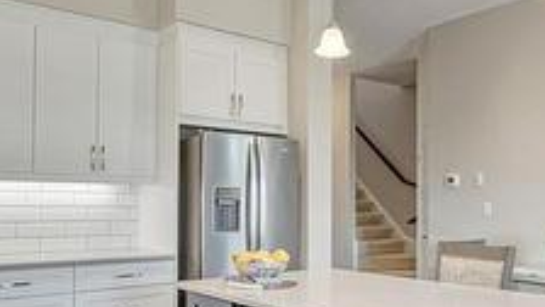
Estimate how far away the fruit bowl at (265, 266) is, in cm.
246.5
